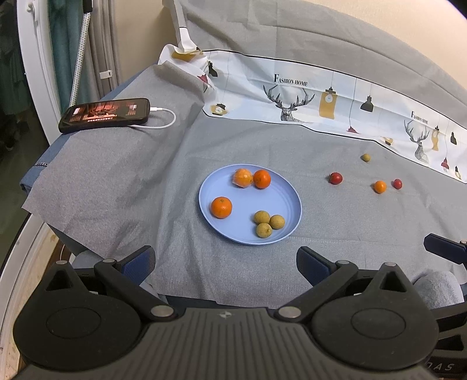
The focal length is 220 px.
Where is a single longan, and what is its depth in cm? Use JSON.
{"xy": [365, 158], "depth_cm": 56.3}
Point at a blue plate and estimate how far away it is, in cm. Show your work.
Location: (286, 202)
Edge pixels: (199, 190), (300, 220)
Apparent size = √((300 - 199)² + (220 - 190)²) = 105 px
Real size ≈ 19.6 cm
Depth = focal length × real size / apparent size = 220 × 19.6 / 105 = 41.1 cm
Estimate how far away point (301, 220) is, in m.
0.413
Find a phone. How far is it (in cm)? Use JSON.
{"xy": [105, 115], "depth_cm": 29.9}
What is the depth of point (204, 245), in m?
0.351
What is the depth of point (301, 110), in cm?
70.6
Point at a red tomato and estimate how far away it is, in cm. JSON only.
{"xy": [336, 177], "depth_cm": 48.2}
